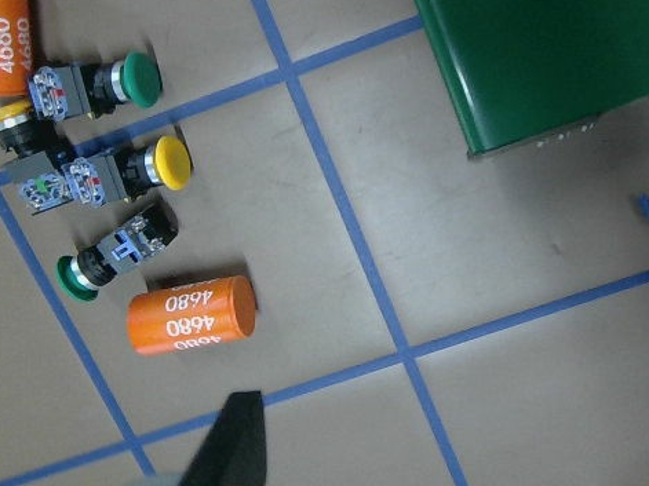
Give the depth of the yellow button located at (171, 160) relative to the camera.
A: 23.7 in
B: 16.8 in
B: 16.8 in
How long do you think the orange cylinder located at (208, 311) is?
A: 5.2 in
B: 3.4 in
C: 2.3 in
B: 3.4 in
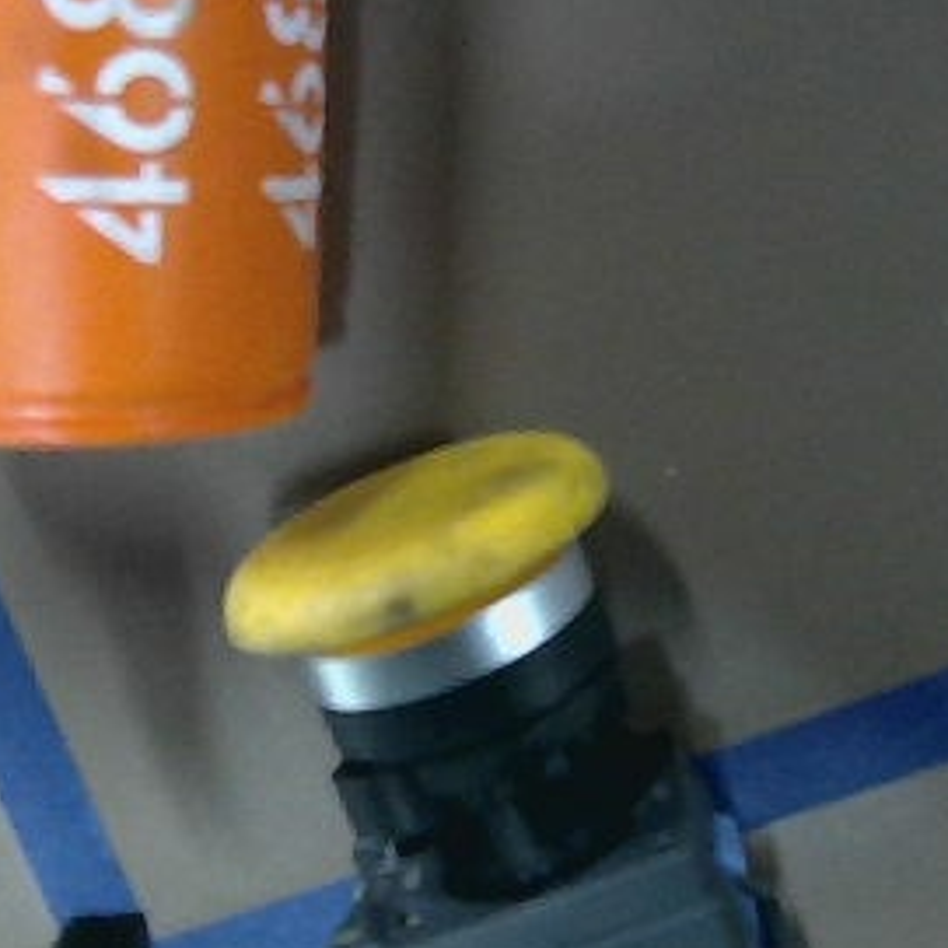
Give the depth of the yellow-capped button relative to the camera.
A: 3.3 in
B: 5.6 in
B: 5.6 in
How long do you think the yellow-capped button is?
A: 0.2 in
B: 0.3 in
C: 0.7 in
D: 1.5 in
D: 1.5 in
